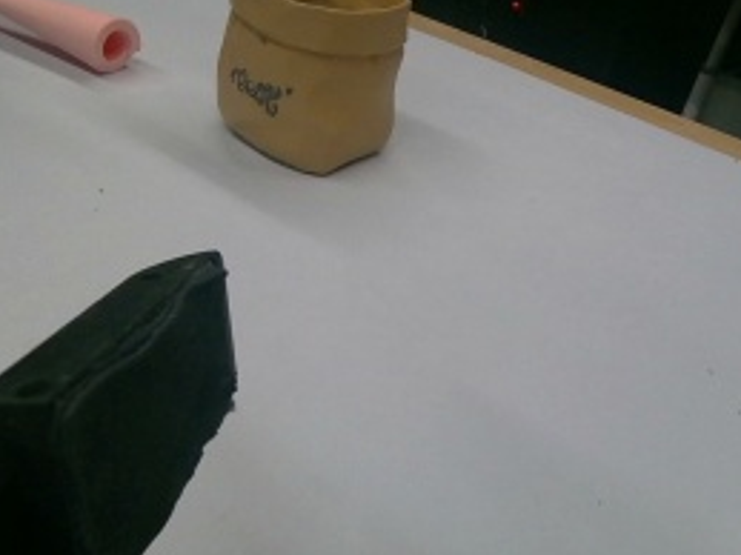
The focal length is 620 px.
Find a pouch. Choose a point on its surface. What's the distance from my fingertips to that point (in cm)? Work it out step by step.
Where the fingertips would meet: pixel (511, 282), depth: about 11.2 cm
Pouch: pixel (313, 64), depth: about 25.3 cm
Ahead = object depth - fingertip depth = 25.3 - 11.2 = 14.1 cm
Right of the fingertips: about -6.9 cm
Down from the fingertips: about -7.9 cm
Total distance = sqrt(ahead^2 + right^2 + down^2) = sqrt(14.1^2 + (-6.9)^2 + (-7.9)^2) = 17.6 cm
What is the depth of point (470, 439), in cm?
18.3
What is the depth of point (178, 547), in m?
0.14
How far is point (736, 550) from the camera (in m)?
0.17
